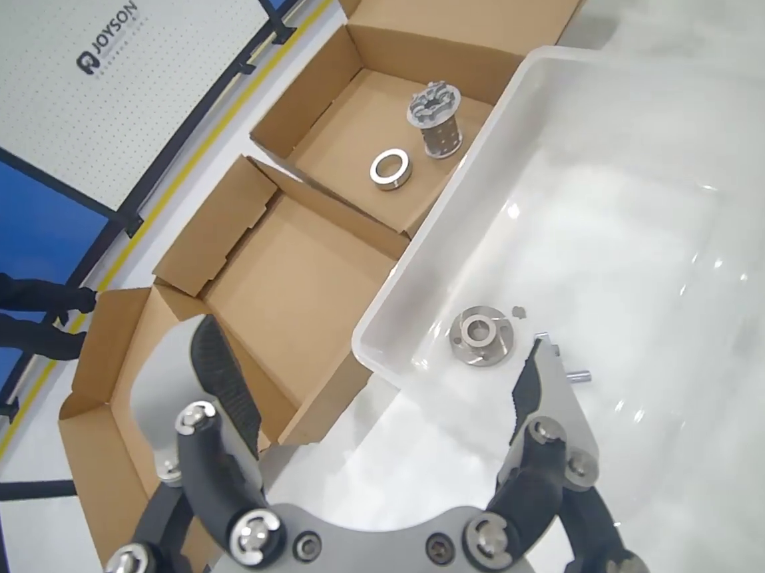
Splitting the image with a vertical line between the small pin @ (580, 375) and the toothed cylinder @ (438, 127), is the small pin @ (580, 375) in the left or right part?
Right.
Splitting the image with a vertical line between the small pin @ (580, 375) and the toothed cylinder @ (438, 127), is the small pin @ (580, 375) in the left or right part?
Right.
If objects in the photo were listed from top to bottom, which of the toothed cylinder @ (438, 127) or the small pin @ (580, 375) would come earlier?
The toothed cylinder.
